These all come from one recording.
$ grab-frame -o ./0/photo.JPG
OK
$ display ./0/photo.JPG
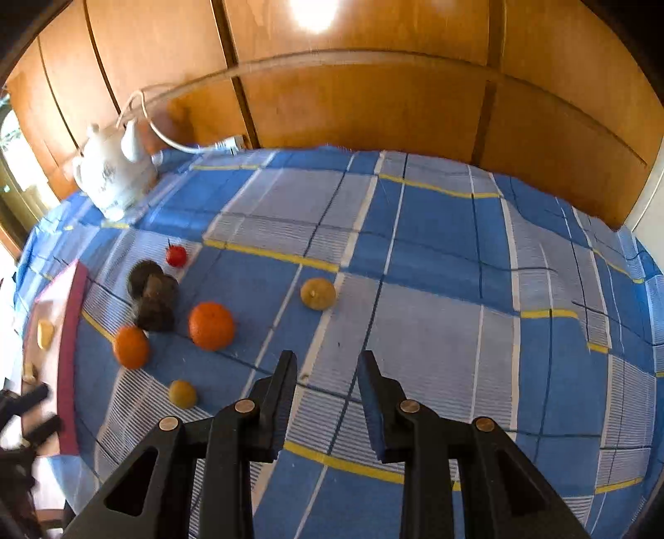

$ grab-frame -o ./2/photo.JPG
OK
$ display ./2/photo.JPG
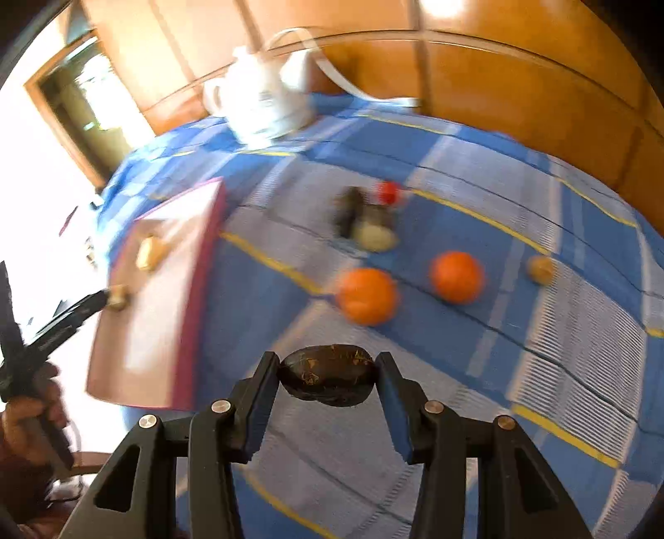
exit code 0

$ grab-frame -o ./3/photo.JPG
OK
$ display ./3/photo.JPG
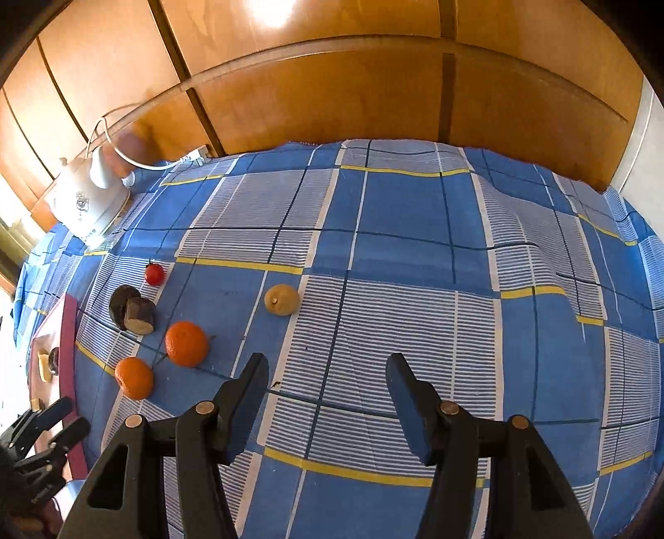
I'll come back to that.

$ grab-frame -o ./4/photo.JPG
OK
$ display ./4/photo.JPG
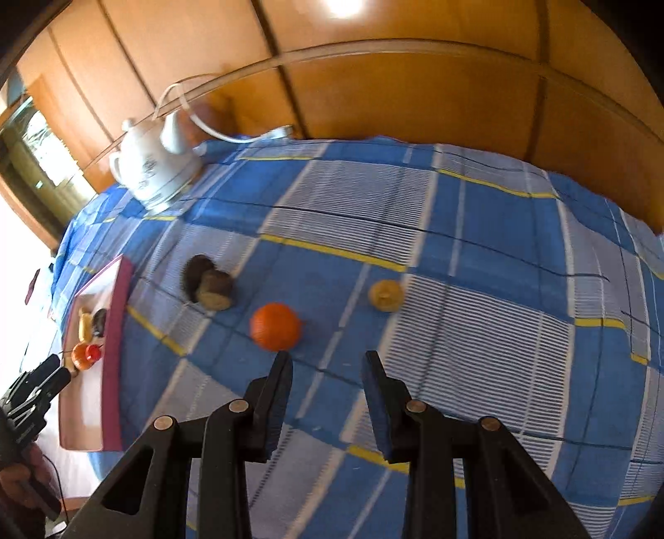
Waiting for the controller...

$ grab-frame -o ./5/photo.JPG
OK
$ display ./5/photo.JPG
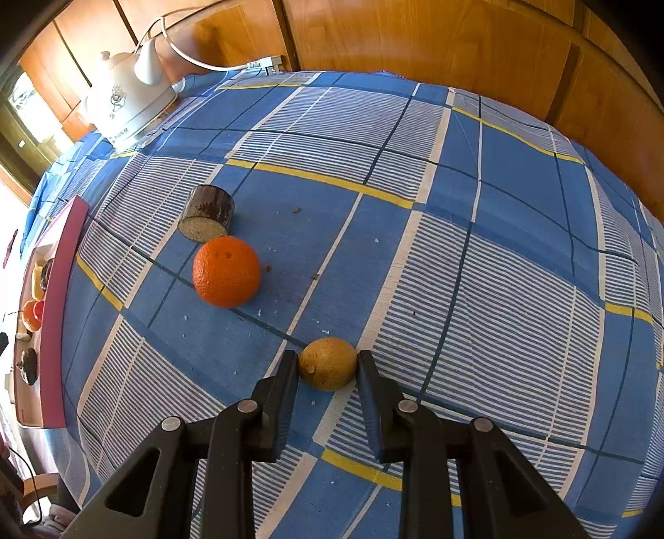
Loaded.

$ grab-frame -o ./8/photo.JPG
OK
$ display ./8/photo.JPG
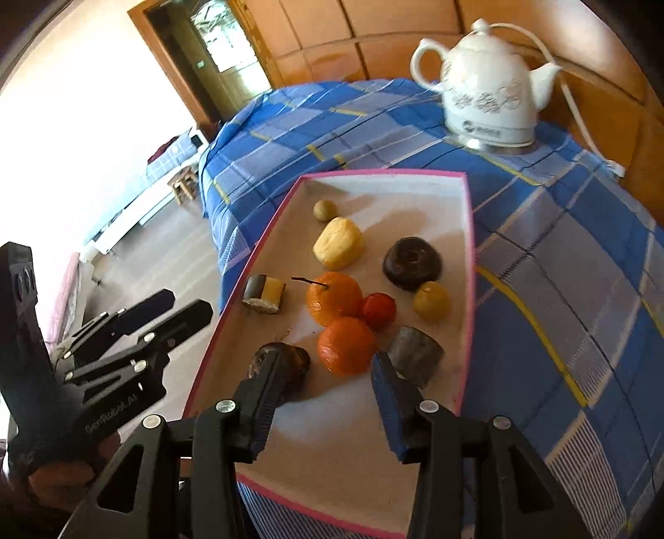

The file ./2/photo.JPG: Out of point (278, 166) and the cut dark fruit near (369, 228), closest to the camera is the cut dark fruit near (369, 228).
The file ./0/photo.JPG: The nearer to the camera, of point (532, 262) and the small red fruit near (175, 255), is point (532, 262).
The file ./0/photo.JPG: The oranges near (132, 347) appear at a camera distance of 17.3 cm.
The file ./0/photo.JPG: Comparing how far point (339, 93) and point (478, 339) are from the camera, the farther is point (339, 93).
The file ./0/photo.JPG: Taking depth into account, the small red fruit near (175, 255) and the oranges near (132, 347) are 11.5 cm apart.
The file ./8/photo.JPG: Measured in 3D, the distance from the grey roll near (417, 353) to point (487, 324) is 6.9 cm.
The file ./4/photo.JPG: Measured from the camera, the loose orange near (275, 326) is 18.7 cm away.
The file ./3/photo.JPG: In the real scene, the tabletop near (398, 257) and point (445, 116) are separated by 24.8 cm, point to point.
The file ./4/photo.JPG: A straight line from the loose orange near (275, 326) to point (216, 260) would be 14.5 cm long.
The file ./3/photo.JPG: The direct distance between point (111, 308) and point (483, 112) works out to 52.5 cm.
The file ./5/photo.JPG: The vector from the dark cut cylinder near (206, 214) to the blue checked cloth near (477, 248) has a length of 16.9 cm.
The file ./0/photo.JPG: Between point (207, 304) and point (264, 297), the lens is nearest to point (207, 304).
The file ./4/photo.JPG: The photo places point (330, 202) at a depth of 28.4 cm.
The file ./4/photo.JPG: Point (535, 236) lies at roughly 20.0 cm from the camera.
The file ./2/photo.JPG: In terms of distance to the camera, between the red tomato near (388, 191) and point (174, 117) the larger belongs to point (174, 117).
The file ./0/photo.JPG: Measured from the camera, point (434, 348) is 18.4 cm away.
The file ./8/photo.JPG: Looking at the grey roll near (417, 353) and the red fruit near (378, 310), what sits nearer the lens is the grey roll.
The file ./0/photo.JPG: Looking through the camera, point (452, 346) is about 18.2 cm away.
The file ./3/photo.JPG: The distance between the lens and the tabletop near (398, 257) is 22.0 cm.
